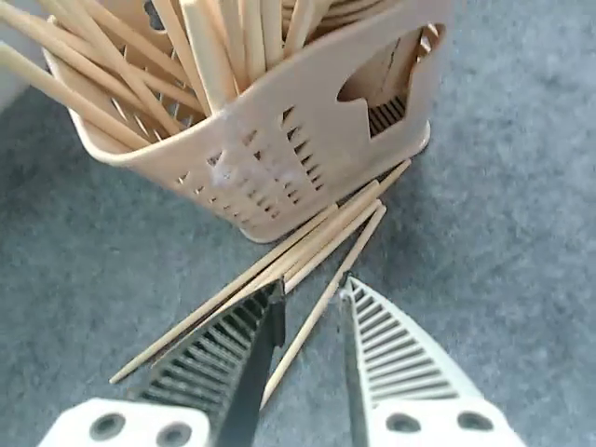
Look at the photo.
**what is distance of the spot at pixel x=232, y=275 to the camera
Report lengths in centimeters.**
28.6 cm

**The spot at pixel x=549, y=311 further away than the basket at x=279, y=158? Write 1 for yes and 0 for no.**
1

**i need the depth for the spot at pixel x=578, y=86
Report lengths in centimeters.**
26.5 cm

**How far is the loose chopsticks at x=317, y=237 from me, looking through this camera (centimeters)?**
27.0 cm

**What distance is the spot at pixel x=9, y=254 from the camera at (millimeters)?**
328 mm

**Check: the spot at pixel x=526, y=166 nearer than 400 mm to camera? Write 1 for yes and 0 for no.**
1

